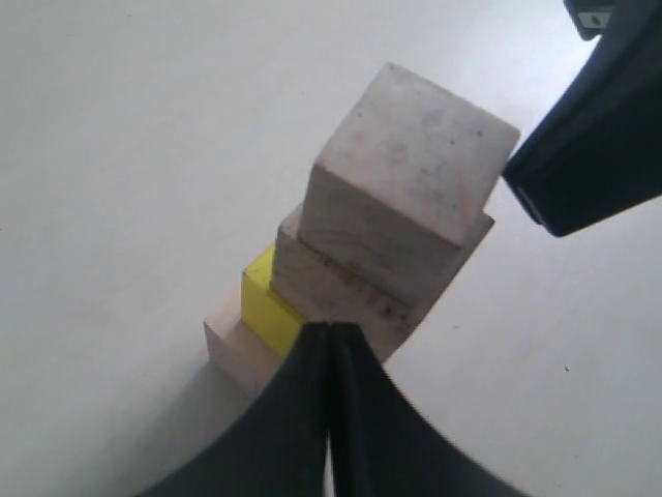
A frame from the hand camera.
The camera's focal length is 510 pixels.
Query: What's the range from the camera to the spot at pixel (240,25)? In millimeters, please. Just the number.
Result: 450
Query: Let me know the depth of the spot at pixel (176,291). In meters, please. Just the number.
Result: 0.327
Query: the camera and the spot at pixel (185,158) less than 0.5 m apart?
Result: yes
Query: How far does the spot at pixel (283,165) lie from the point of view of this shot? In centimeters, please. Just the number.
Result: 38.5
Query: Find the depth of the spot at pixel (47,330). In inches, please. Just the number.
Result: 11.9
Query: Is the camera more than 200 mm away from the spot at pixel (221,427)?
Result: yes
